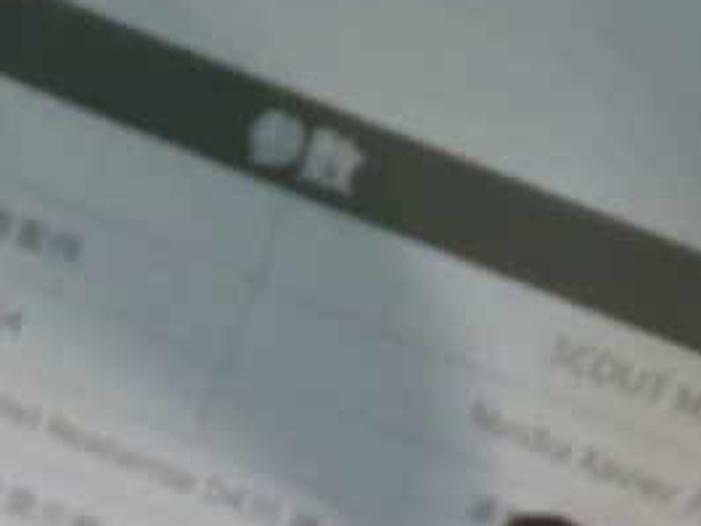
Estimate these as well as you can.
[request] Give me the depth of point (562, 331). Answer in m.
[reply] I'd estimate 0.143 metres.
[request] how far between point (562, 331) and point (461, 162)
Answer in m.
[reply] I'd say 0.018 metres.
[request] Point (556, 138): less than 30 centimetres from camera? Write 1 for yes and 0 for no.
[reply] 1
